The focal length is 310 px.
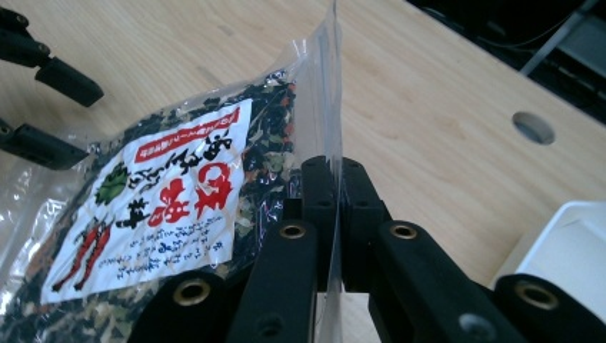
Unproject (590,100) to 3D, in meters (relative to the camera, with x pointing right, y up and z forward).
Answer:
(1.420, 0.347, 1.518)

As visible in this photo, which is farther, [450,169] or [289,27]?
[289,27]

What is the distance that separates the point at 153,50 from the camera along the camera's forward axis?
32.3 cm

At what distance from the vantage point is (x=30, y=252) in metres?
0.200

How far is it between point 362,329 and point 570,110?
38.3 cm

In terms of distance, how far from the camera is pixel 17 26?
0.696 ft

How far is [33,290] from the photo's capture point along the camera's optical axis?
0.183 m

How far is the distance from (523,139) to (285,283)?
1.225 feet

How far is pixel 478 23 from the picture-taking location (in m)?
1.429

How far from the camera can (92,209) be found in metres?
0.206

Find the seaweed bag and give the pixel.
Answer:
(179, 207)

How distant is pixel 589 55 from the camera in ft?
3.991

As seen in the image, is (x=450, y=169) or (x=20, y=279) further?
(x=450, y=169)

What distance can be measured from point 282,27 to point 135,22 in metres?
0.166

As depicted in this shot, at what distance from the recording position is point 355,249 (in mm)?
81

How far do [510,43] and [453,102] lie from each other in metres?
1.703

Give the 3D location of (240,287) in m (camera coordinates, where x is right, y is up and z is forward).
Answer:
(-0.013, -0.025, 0.065)

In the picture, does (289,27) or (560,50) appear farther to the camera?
(560,50)
